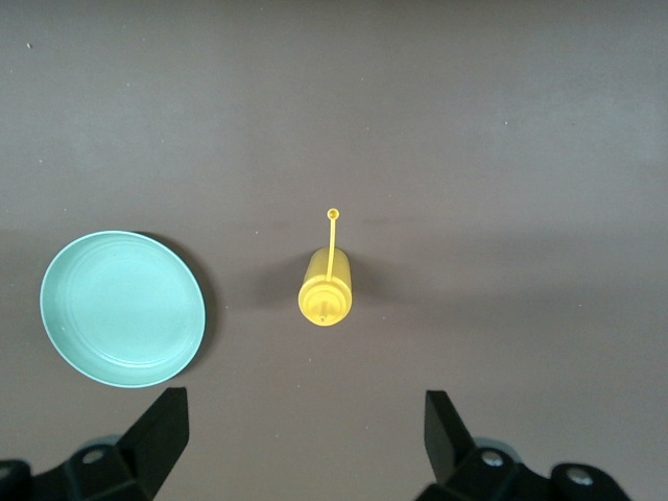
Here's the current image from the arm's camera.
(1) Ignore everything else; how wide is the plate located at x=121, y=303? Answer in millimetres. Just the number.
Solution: 196
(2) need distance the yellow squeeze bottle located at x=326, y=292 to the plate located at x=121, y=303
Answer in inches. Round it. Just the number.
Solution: 12
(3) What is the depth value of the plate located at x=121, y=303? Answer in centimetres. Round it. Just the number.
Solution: 50
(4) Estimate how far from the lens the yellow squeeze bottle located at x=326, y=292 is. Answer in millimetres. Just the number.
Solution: 346
